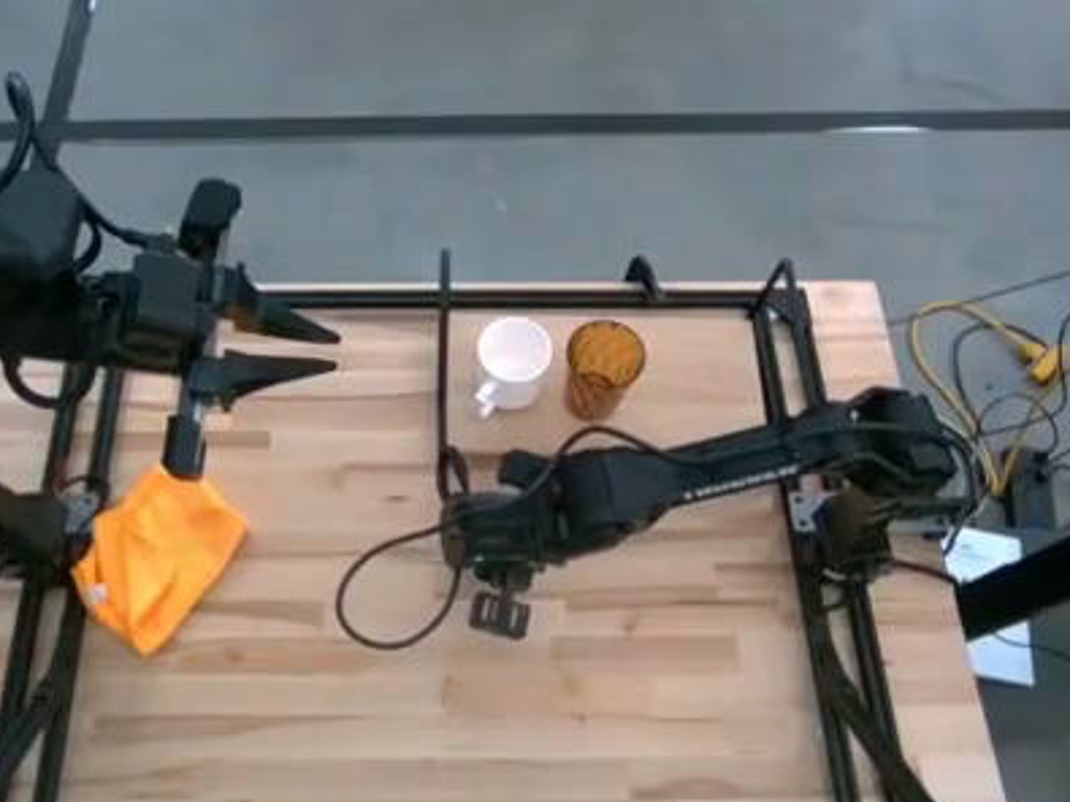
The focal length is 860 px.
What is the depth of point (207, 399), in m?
0.529
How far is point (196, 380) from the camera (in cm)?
51.8
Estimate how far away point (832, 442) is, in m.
0.641
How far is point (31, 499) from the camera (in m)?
0.898
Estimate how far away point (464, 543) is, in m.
0.718
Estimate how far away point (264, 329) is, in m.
0.563
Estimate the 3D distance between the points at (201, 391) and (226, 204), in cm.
11.7
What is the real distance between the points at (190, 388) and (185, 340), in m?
0.049
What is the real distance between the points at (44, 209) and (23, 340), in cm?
9.7
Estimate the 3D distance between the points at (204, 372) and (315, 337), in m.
0.075
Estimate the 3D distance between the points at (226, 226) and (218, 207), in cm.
1.3
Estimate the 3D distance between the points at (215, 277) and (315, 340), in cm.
7.4
